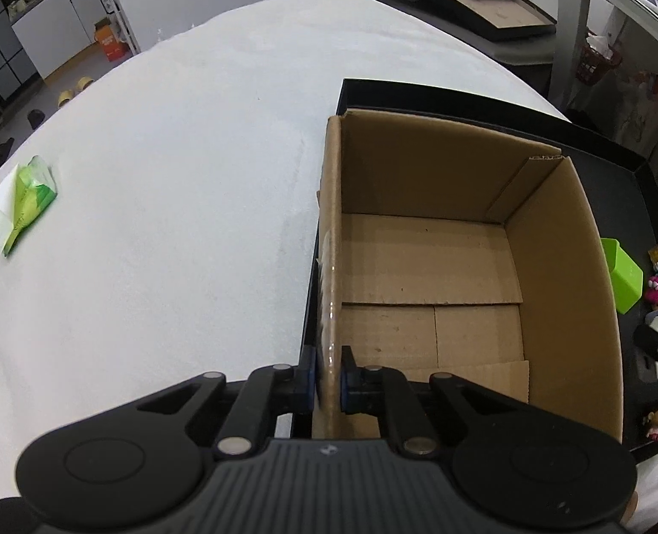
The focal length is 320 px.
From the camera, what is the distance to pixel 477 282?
0.665 feet

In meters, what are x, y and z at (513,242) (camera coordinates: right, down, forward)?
(0.138, -0.019, 0.208)

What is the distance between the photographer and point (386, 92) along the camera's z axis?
0.272m

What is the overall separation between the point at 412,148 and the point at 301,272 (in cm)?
11.5

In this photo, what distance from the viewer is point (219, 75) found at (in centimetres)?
34.1

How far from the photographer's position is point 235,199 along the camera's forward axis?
25.5 cm

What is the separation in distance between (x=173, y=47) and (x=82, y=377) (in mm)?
521

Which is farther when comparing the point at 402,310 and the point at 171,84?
the point at 171,84

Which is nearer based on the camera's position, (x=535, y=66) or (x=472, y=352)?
(x=472, y=352)

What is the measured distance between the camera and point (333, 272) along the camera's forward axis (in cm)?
12.5

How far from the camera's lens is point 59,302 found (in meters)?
0.228

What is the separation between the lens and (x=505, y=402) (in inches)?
2.83

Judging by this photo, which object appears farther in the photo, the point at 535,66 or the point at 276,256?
the point at 535,66

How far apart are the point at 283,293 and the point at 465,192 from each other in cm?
14.3

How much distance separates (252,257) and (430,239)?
0.130 m

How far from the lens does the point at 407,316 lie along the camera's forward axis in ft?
0.644

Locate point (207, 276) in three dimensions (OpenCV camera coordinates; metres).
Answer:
(-0.093, 0.007, 0.229)

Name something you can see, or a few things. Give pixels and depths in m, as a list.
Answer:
- cardboard box (561, 291): 0.154 m
